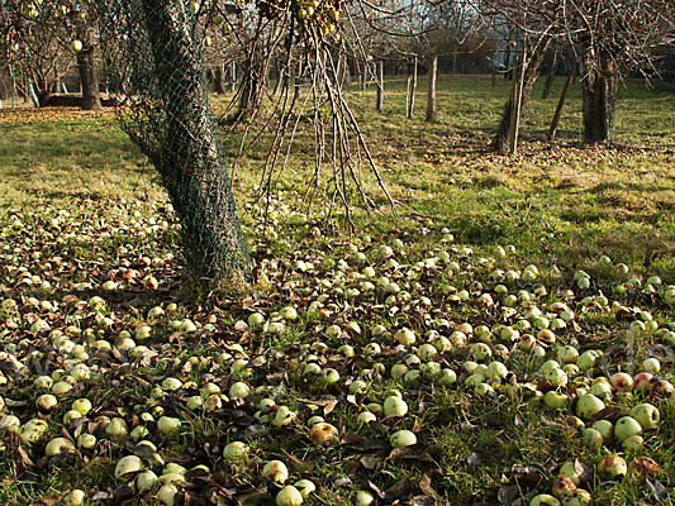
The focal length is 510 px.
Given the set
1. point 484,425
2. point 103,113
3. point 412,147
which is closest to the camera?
point 484,425

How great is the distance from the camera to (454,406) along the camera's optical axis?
9.01 feet

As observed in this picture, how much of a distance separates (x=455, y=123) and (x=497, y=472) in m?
15.9

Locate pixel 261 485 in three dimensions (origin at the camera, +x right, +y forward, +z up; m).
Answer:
(-0.34, 2.30, -1.05)

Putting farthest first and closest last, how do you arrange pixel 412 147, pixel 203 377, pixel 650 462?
pixel 412 147
pixel 203 377
pixel 650 462

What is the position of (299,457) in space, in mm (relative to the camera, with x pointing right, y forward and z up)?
(-189, 2539, -1021)

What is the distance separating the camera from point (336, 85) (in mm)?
3561

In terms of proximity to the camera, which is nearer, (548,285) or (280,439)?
(280,439)

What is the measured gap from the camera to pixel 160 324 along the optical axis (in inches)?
155

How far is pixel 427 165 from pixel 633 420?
28.8 ft

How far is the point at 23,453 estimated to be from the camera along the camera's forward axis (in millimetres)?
2521

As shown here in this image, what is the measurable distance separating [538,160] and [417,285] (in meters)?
8.04

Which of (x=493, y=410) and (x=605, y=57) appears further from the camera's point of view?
(x=605, y=57)

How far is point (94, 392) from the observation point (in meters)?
3.02

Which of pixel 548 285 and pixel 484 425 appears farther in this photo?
pixel 548 285

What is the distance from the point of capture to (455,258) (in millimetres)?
5065

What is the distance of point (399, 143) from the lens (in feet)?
44.4

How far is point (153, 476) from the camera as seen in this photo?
2.32m

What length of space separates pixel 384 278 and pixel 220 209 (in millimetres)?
1510

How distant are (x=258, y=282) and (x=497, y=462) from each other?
2627 millimetres

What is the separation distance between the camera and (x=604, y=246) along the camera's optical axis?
5.29m

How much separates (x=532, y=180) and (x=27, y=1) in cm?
765

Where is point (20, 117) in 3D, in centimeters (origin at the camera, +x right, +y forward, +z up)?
(-1087, 1748, 467)
